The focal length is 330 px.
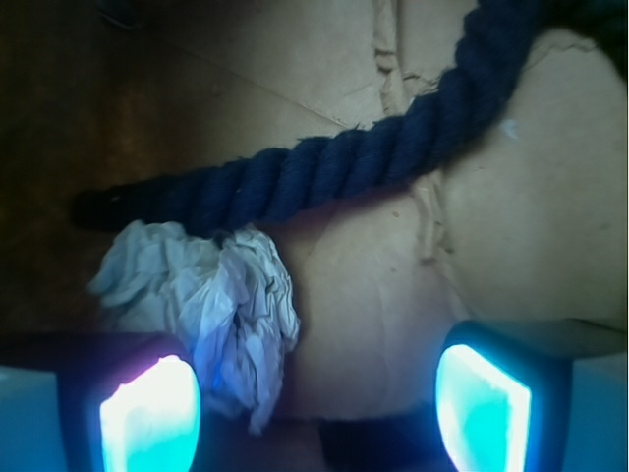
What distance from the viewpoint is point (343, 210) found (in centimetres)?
10.8

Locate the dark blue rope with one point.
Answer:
[324, 167]

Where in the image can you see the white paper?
(211,295)
